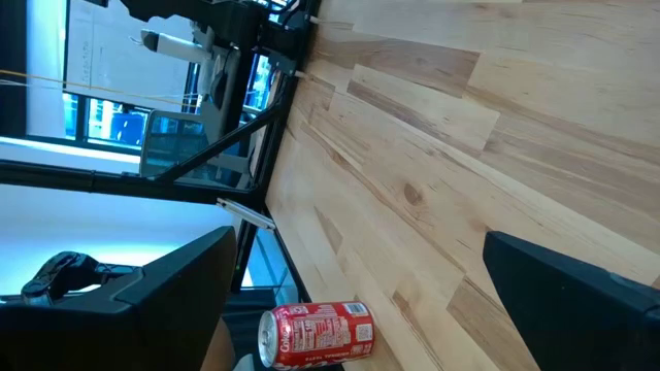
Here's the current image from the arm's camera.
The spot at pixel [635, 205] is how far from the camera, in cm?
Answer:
About 19.7 cm
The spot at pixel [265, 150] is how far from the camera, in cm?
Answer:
About 81.0 cm
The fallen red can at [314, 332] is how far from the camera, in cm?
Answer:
About 34.8 cm
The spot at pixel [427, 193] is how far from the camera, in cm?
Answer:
About 34.7 cm
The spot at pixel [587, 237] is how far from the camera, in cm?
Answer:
About 21.6 cm
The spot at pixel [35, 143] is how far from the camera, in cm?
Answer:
About 277.7 cm
